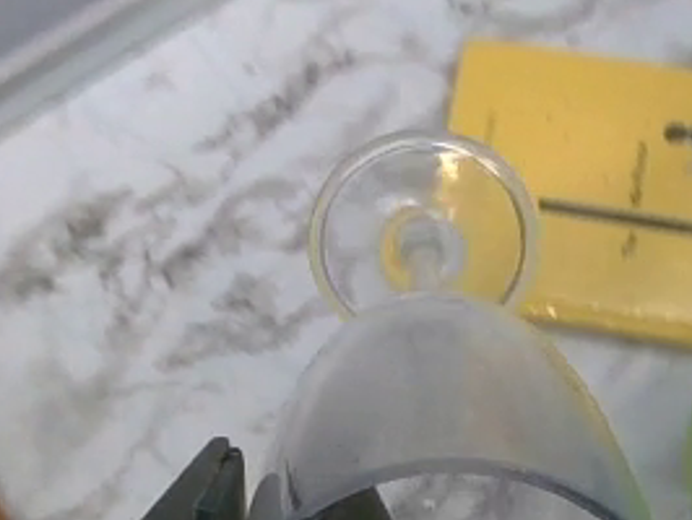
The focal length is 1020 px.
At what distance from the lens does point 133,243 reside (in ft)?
1.762

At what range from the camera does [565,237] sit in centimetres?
51.1

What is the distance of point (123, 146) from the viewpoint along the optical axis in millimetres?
559

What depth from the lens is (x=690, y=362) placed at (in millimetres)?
499

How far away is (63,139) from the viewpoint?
56.2 centimetres

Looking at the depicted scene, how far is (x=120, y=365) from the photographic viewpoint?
51.3 centimetres

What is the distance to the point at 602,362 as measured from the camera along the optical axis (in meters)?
0.500

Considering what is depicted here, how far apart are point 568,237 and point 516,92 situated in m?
0.085

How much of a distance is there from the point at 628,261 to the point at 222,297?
204 millimetres

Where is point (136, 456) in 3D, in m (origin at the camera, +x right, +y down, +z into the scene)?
(-0.103, 0.097, 0.495)

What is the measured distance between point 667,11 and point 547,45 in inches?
2.72

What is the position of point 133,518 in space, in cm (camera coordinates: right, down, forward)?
(-10.3, 12.5, 48.3)

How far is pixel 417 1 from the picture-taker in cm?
58.3

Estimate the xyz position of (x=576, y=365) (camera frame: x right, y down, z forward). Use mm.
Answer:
(113, 52, 500)

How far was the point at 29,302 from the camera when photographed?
52.7 centimetres

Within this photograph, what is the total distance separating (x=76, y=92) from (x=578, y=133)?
0.899ft
